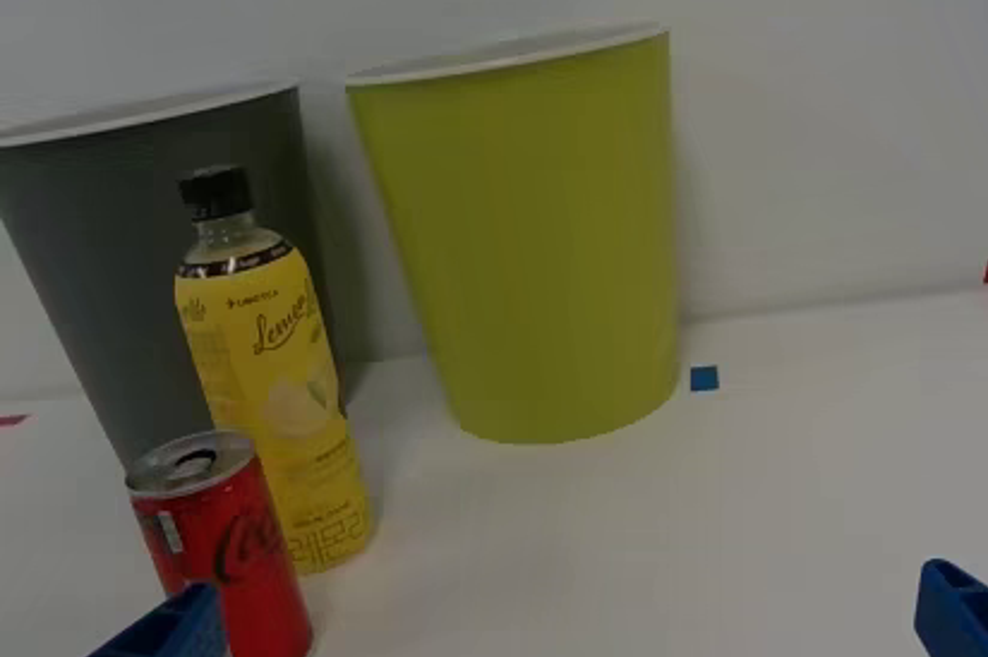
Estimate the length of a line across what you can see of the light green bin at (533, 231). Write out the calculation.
Real size ≈ 16.5 cm
Edge pixels: (405, 267), (673, 214)
Apparent size = √((673 − 405)² + (267 − 214)²) = 273 px
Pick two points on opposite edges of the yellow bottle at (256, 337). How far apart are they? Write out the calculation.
Real size ≈ 20.7 cm
Edge pixels: (207, 168), (324, 566)
Apparent size = √((324 − 207)² + (566 − 168)²) = 415 px
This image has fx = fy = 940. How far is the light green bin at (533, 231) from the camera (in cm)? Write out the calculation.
Depth = focal length × real size ÷ apparent size = 940 × 16.5 ÷ 273 = 56.8 cm
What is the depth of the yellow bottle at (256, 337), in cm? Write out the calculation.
Depth = focal length × real size ÷ apparent size = 940 × 20.7 ÷ 415 = 46.9 cm
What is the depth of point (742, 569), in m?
0.436
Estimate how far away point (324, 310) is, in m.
0.653
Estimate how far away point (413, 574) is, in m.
0.472
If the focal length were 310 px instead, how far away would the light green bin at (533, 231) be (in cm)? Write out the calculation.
Depth = focal length × real size ÷ apparent size = 310 × 16.5 ÷ 273 = 18.7 cm
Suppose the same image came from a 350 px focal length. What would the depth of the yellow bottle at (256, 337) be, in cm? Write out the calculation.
Depth = focal length × real size ÷ apparent size = 350 × 20.7 ÷ 415 = 17.5 cm
